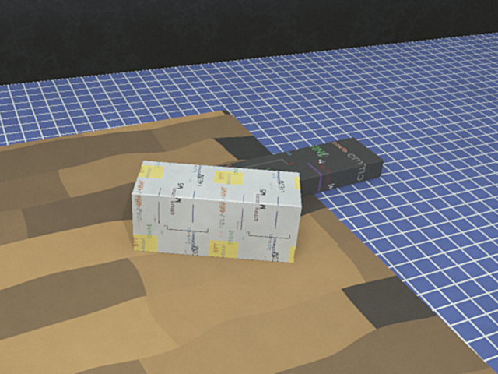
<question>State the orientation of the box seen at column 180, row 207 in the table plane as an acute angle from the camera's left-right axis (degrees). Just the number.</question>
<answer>2</answer>
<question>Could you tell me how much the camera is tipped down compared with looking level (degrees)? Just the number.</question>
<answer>33</answer>
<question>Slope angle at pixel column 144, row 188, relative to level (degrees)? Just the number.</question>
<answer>0</answer>
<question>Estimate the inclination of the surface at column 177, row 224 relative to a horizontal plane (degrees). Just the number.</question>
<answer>90</answer>
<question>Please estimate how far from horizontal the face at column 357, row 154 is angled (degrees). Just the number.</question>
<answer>0</answer>
